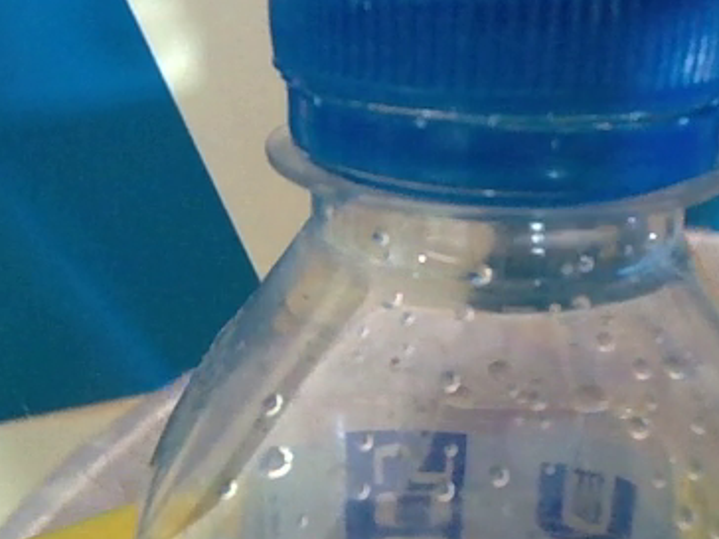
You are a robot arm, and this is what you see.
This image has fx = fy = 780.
<question>If you stretched a string from the spot at pixel [101, 502] straight to the spot at pixel [162, 24], how long would it be?
(A) 0.05 metres (B) 0.08 metres (C) 0.13 metres (D) 0.21 metres</question>
<answer>D</answer>
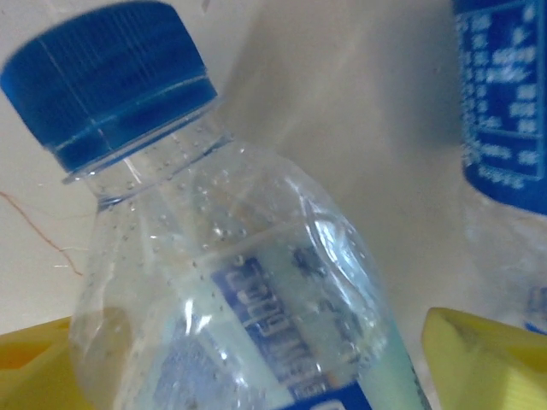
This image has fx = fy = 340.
<question>If you stretched a string from the spot at pixel [447, 383] straight to the spot at pixel [249, 120], how long would it be?
(A) 0.17 metres (B) 0.08 metres (C) 0.04 metres (D) 0.02 metres</question>
<answer>B</answer>
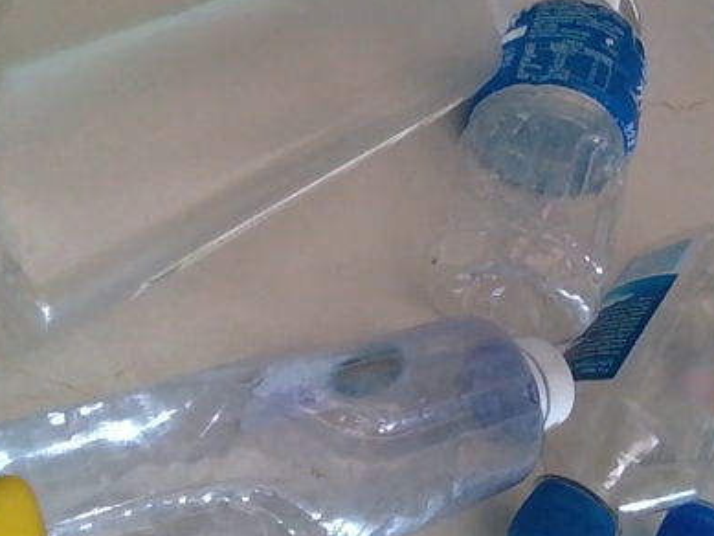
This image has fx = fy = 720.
<question>If you stretched a string from the spot at pixel [311, 346] straight to the spot at pixel [35, 182], how long would it be?
(A) 0.05 metres (B) 0.10 metres</question>
<answer>B</answer>
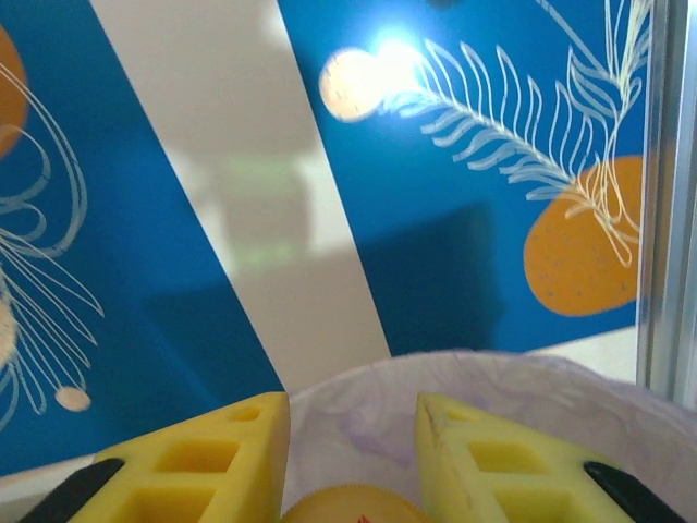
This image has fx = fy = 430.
<question>If you stretched a string from the spot at pixel [615, 69] straight to the spot at pixel [498, 95], how long would it be?
(A) 0.09 metres (B) 0.06 metres</question>
<answer>A</answer>
